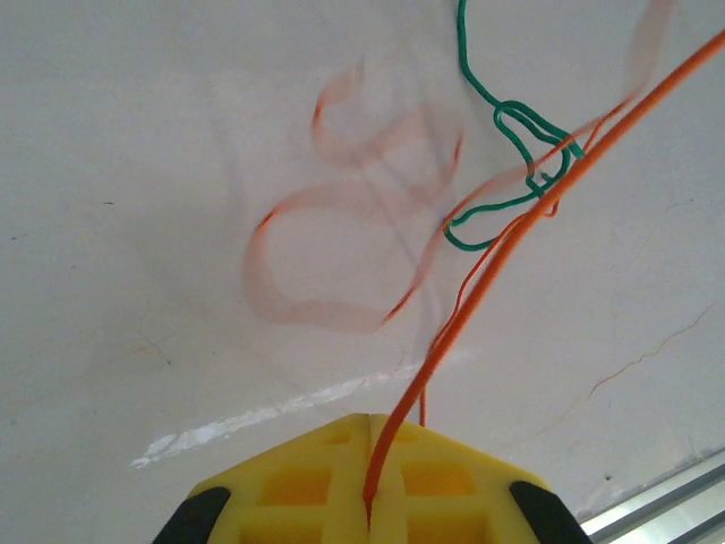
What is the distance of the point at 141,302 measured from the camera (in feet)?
0.459

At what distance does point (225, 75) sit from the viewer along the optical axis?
144mm

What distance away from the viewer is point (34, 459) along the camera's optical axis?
0.133m

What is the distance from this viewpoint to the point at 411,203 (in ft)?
0.564

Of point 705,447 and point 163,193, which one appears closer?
point 163,193

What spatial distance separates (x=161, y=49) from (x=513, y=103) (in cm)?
13.5

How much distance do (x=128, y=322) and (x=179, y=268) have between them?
2.3 centimetres

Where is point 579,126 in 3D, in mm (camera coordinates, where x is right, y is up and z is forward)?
(97, 65, 199)

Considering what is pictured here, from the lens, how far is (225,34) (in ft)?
0.469

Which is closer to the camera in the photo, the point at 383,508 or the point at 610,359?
the point at 383,508

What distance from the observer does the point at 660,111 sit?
217mm

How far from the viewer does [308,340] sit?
0.161m

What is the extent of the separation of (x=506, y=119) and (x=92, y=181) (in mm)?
155

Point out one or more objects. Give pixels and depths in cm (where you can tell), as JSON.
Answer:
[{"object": "table", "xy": [136, 170], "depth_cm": 13.7}, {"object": "orange cable", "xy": [453, 329]}, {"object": "green cable", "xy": [506, 108]}]

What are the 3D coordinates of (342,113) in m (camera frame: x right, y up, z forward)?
(-0.007, 0.056, 0.159)

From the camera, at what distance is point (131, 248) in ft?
0.453

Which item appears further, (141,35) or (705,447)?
(705,447)
